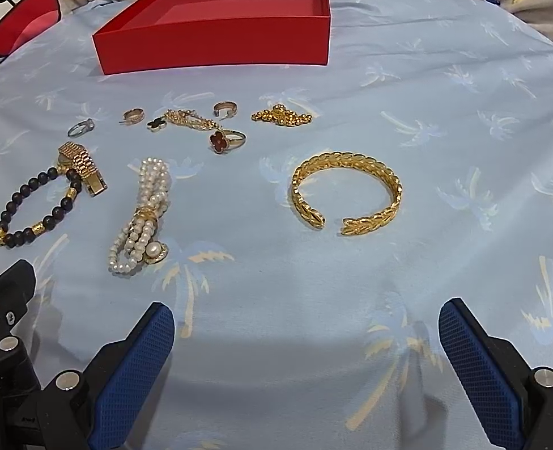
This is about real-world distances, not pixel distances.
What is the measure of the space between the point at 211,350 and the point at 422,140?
18.7 centimetres

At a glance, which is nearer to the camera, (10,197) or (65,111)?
(10,197)

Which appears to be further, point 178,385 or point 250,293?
point 250,293

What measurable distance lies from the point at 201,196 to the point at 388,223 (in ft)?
0.333

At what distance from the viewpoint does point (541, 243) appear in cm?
15.5

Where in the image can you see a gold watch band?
(82, 168)

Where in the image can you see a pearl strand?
[141,222]

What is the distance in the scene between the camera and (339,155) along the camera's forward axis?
0.659 feet

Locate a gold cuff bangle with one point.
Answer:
(348, 190)

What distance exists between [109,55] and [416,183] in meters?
0.319

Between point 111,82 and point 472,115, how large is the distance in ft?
1.113

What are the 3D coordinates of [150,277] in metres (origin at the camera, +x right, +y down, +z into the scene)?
(-0.059, 0.025, 0.157)

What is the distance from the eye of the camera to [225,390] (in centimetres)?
12.2

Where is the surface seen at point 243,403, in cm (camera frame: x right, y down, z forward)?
(-1.3, 6.7, 11.9)

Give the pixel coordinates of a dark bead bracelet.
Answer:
[37, 207]

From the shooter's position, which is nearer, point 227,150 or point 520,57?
point 227,150

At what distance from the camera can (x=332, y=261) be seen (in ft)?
0.522

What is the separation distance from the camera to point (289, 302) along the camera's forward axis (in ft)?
0.481

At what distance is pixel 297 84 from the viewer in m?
0.278

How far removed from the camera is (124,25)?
13.40 inches

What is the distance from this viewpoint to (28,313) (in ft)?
0.468

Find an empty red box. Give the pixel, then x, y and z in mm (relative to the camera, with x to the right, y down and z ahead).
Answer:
(215,49), at (-60, -164, 298)
